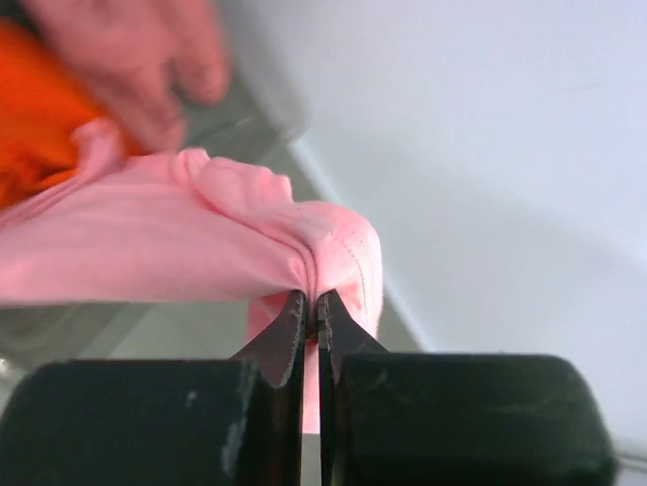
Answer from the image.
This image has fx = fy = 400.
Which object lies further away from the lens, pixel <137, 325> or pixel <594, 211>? pixel <594, 211>
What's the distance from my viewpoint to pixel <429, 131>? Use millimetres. roughly 516mm
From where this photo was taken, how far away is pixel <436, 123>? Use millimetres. roughly 505mm
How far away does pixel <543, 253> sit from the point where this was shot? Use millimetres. roughly 579mm
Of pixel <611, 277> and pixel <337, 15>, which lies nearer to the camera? pixel <337, 15>
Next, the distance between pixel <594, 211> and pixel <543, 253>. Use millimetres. roughly 98mm
